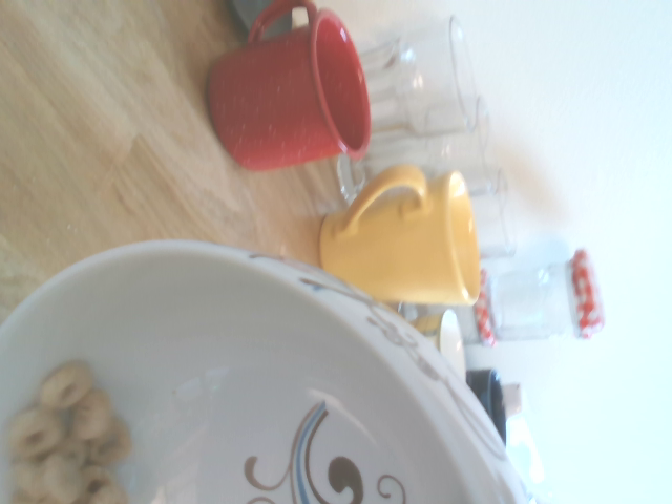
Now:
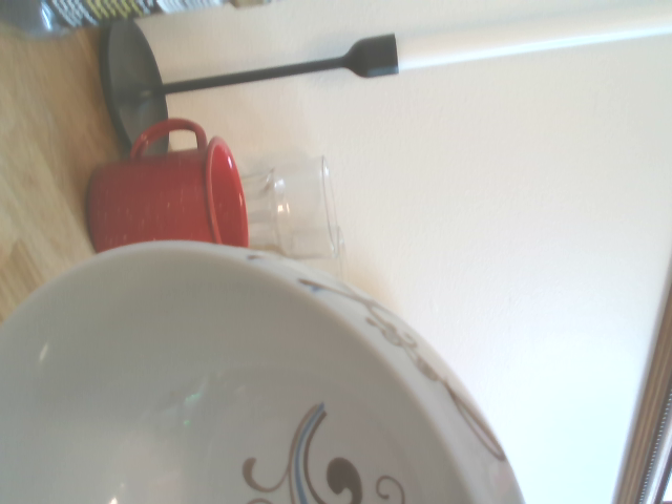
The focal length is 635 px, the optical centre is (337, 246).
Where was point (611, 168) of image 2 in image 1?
out of view
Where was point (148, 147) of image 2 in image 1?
[267, 32]
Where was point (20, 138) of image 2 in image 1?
[129, 36]
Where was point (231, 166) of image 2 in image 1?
[345, 40]
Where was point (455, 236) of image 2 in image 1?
[619, 94]
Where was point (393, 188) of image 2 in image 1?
[541, 45]
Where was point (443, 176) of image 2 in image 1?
[602, 25]
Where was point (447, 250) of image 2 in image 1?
[611, 111]
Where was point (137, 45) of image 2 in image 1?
out of view
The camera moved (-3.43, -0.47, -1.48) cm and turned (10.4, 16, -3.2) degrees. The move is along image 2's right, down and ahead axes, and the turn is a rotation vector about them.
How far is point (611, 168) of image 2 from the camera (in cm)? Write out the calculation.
Match in image 1: out of view, so can't triangulate
Estimated depth ≈ 59.7 cm
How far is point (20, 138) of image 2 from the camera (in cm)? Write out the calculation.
Match in image 1: (129, 36)
Lens distortion: small
Without the rotation = (129, 36) rotated by (-10.4, -16, 3.2) degrees = (-66, 121)
Shift in x = -66 - 20 = -86 px
Pixels from centre = -66 - 337 = -403 px
Depth = (focal length · move right - pixels from centre · move ahead) / shift = (635 · (-3.43) - (-403) · (-1.48)) / (-86) = (-2178.05 - 596.44) / (-86) = -2774.49 / (-86) = 32.3 cm
